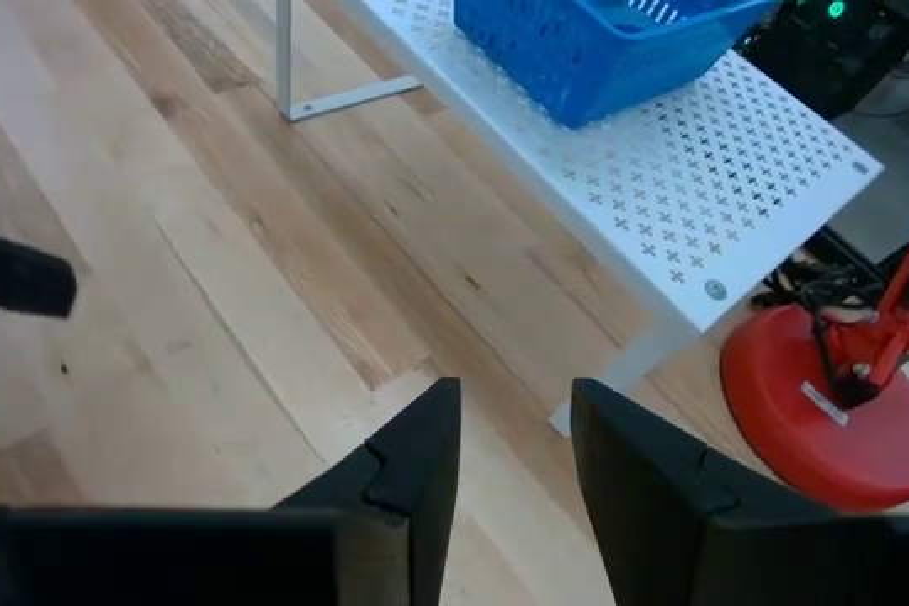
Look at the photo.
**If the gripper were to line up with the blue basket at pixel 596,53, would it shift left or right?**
right

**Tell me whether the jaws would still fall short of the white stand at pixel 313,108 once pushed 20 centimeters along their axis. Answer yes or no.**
yes

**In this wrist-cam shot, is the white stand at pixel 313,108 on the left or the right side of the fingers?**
left

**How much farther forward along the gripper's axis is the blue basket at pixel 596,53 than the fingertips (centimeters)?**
roughly 15.0 centimeters

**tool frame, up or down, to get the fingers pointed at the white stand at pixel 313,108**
up

